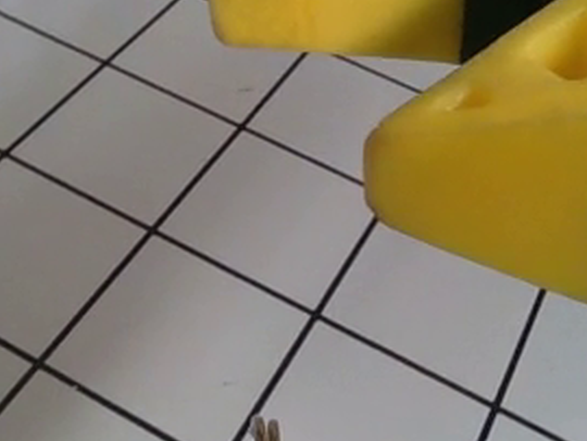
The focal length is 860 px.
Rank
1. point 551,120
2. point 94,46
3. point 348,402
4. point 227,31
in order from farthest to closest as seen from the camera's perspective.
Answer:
point 94,46, point 348,402, point 227,31, point 551,120

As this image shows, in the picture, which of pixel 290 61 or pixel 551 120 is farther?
pixel 290 61

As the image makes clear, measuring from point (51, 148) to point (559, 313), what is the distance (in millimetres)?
300

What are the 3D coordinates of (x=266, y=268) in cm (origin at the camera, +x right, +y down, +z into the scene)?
(-1.5, 2.6, 46.2)

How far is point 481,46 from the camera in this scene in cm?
19.3

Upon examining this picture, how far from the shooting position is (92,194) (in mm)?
476

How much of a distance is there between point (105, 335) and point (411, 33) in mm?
280

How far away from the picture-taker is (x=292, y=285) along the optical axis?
45.7 cm

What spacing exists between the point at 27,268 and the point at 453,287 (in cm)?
22.7

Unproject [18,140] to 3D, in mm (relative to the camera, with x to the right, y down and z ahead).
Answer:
(-160, -47, 493)

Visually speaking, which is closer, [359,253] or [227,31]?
[227,31]

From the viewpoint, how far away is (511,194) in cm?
10.9

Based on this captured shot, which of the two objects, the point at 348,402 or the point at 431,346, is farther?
the point at 431,346

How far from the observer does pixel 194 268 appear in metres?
0.454

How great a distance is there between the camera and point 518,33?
0.112 m

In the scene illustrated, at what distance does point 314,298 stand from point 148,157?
0.431 ft

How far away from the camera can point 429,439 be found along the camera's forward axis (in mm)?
409

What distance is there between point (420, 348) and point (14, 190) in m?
0.236

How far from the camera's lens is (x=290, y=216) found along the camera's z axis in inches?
19.21

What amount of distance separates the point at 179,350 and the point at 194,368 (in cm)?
1.2

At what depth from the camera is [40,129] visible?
0.502 m

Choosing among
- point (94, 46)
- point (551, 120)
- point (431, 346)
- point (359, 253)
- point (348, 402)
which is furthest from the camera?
point (94, 46)

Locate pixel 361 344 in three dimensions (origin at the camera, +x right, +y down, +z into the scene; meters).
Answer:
(0.035, 0.063, 0.439)
